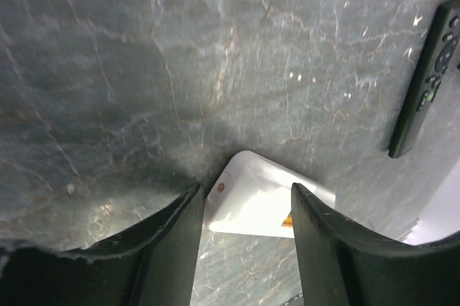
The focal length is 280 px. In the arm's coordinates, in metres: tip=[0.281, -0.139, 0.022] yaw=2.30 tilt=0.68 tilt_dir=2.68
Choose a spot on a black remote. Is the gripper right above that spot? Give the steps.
Black remote: at (453, 12)
Spot straight below the gripper: (246, 188)
Error right in the picture ≈ 0.192 m
Error up in the picture ≈ 0.066 m
Picture right, in the arm's axes = (cos(yaw), sin(yaw)) = (cos(2.30), sin(2.30)) = (-0.666, 0.746)
Picture up, in the arm's axes = (-sin(yaw), cos(yaw)) = (-0.746, -0.666)
Move = error right × picture right + error up × picture up = 0.192 × (-0.666, 0.746) + 0.066 × (-0.746, -0.666) = (-0.177, 0.099) m
Goal = tip + move = (0.281, -0.139) + (-0.177, 0.099) = (0.104, -0.040) m
Distance to move = √((-0.177)² + 0.099²) = 0.203 m
Lined up (within 0.02 m)? 0.203 ≥ 0.02, so no
